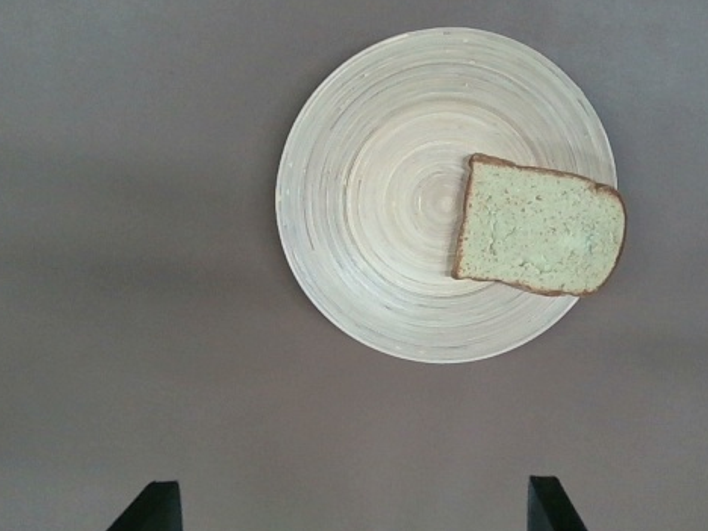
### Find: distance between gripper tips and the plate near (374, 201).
15.9 inches

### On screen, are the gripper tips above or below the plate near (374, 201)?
below

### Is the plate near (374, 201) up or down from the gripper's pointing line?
up

